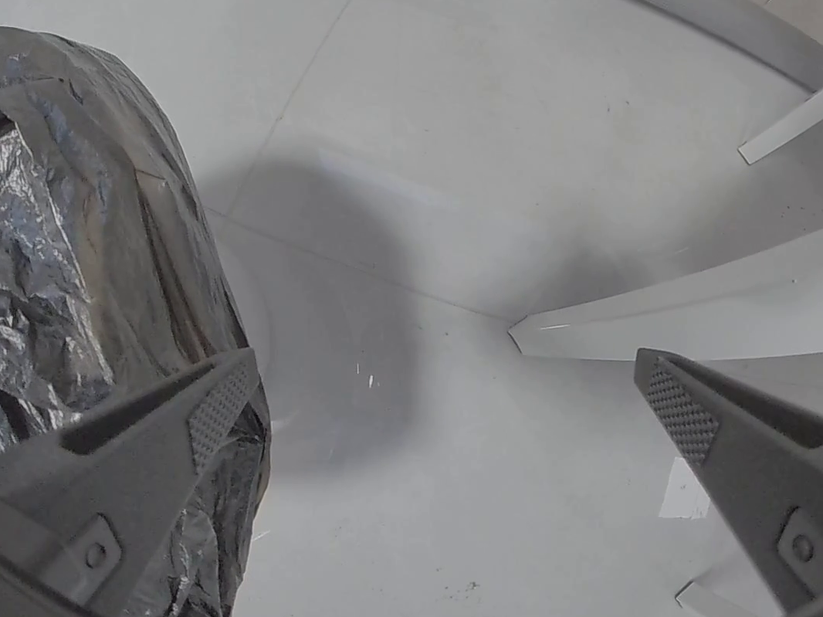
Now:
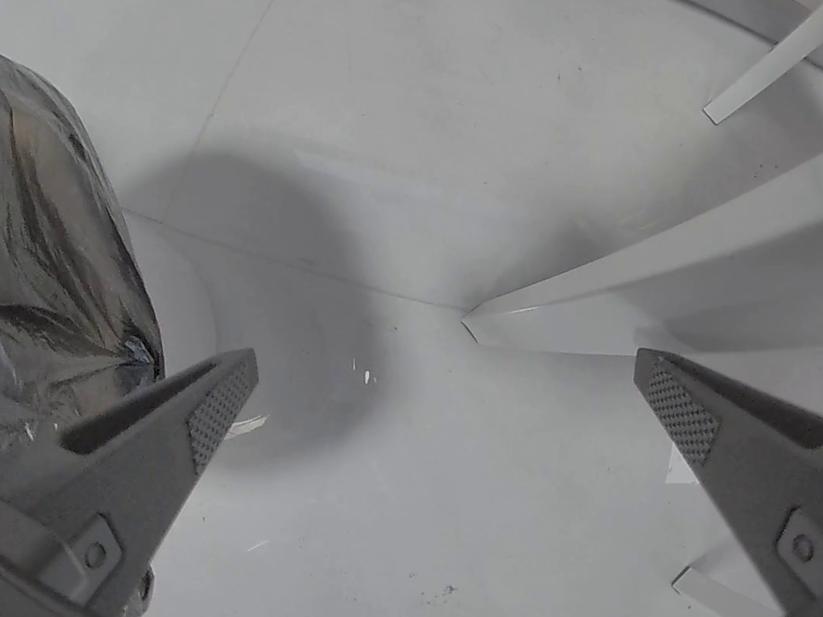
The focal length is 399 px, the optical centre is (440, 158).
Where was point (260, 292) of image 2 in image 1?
[319, 292]
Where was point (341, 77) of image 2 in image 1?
[406, 94]
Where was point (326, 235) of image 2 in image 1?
[386, 243]
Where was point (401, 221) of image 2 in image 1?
[457, 235]
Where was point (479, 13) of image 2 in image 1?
[536, 43]
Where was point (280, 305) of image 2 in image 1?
[338, 306]
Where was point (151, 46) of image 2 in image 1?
[220, 46]
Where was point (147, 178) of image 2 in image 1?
[214, 175]
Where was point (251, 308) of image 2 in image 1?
[309, 306]
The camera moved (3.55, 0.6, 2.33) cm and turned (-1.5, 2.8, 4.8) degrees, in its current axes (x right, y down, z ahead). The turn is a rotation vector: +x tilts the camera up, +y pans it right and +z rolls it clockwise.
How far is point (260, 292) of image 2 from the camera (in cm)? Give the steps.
In image 1: (319, 292)
Lens distortion: too large to triangulate
Depth by eye ≈ 29.2 cm
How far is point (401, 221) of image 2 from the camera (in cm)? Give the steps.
In image 1: (457, 235)
Lens distortion: small
With the camera's turn undone = (457, 235) rotated by (1.5, -2.8, -4.8) degrees = (443, 223)
Parallax in x = 443 - 401 = 42 px
Pixels from centre = 443 - 440 = 3 px
Depth = (focal length · move right - pixels from centre · move ahead) / parallax = (399 · 3.55 - 3 · 2.33) / 42 = (1416.45 - 6.99) / 42 = 1409.46 / 42 = 33.6 cm
